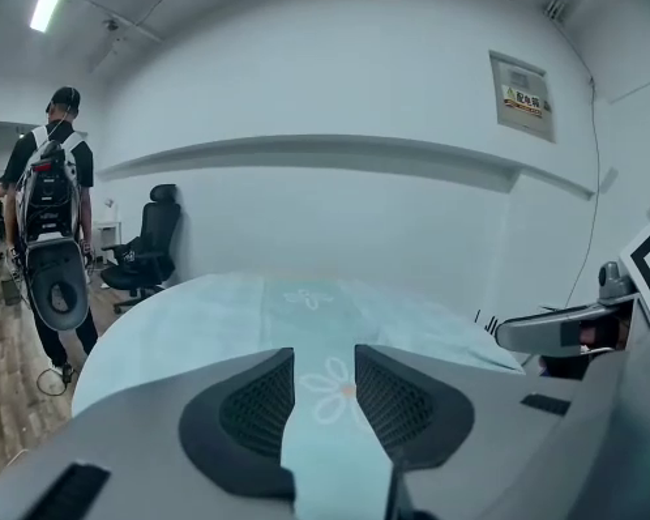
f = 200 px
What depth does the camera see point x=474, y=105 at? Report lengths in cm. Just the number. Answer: 75.3
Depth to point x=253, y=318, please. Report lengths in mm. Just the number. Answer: 458
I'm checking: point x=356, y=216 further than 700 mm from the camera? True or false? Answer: True.
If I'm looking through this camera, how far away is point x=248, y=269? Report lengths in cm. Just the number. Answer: 142.8
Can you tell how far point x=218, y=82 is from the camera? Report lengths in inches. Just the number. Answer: 41.4
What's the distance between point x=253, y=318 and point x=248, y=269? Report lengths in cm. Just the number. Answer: 105.2
